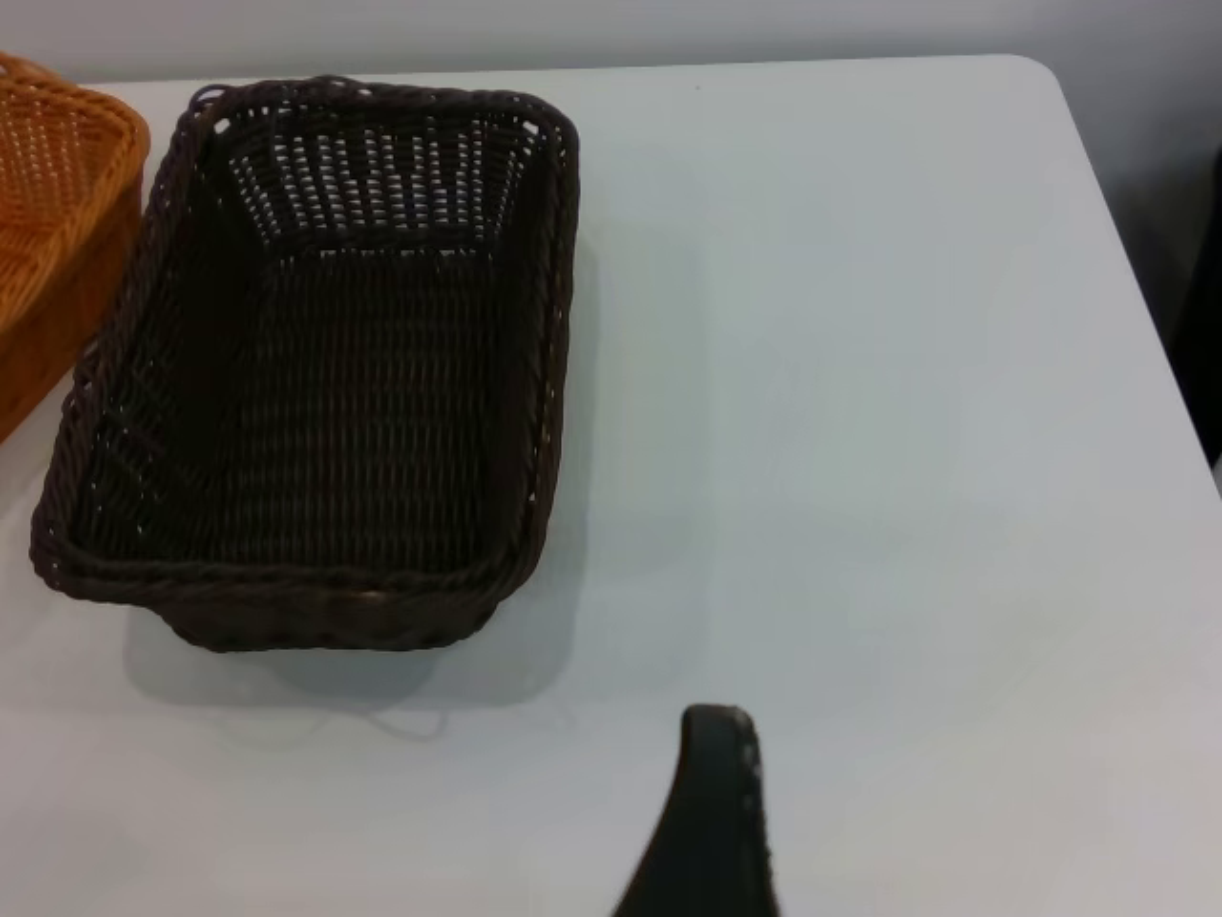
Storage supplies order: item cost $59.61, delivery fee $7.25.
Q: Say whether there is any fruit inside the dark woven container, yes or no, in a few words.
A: No, it is empty.
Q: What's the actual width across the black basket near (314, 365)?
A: 22.4 cm, roughly.
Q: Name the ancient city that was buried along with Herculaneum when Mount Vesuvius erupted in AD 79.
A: Pompeii
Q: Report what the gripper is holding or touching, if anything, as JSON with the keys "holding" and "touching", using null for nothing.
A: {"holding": null, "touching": null}
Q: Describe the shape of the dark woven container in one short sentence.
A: It is roughly rectangular with rounded corners and an open top.
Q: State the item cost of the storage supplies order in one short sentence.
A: The item cost is $59.61.
